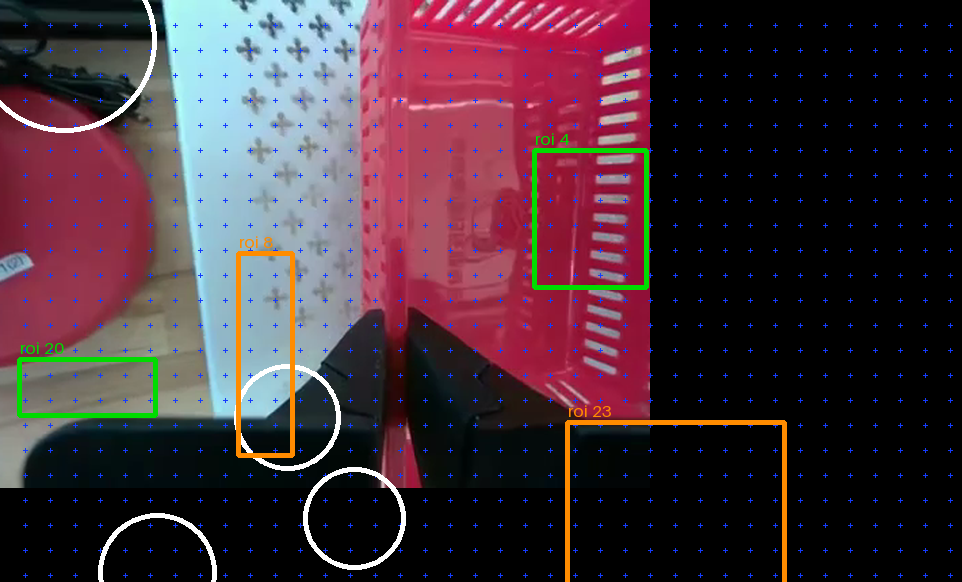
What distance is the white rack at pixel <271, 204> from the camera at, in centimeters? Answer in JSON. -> {"estimate_cm": 14.5}
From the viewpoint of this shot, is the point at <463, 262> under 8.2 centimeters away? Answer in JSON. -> {"estimate": false}
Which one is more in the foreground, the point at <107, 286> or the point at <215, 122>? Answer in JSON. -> {"estimate": "point at <215, 122>"}
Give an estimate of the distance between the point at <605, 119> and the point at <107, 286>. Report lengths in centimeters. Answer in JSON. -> {"estimate_cm": 24.9}
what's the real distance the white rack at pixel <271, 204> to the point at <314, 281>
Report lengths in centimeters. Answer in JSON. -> {"estimate_cm": 2.9}
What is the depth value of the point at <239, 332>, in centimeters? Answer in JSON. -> {"estimate_cm": 14.4}
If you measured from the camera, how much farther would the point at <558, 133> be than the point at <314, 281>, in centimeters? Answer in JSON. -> {"estimate_cm": 2.9}
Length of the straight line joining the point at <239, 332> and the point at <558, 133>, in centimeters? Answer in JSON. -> {"estimate_cm": 15.0}
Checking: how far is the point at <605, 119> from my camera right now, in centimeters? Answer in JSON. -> {"estimate_cm": 17.4}
